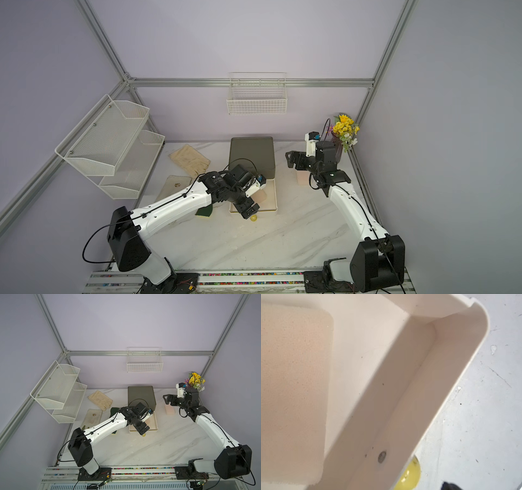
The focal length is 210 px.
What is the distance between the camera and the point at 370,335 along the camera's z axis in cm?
16.5

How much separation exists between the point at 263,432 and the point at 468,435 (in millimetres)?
223

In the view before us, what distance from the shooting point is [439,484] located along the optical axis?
274 mm

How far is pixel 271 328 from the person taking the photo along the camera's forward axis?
0.120m

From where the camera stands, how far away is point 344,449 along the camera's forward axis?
0.171 m

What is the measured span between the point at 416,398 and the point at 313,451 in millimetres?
78

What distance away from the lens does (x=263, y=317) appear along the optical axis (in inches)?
4.64

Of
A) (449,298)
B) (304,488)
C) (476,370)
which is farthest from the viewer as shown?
(476,370)

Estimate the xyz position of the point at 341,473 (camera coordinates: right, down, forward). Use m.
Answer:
(-0.041, 0.062, 0.173)

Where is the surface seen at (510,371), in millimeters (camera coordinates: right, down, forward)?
(127, -23, 277)

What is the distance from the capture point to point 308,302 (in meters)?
0.148

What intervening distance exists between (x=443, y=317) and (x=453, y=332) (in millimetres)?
12

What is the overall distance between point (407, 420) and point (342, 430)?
2.11 inches

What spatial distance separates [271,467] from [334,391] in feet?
0.222

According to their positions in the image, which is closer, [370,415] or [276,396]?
[276,396]

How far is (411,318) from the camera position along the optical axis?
17.2 cm

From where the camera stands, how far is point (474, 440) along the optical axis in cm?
27.7

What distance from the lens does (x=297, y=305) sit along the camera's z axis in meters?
0.146

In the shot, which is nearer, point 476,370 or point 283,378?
point 283,378

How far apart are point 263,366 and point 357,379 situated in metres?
0.071

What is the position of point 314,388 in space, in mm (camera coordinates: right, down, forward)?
(-51, -2, 133)

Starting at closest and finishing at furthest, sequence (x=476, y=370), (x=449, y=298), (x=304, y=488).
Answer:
1. (x=449, y=298)
2. (x=304, y=488)
3. (x=476, y=370)

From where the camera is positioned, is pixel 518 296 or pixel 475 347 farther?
pixel 518 296
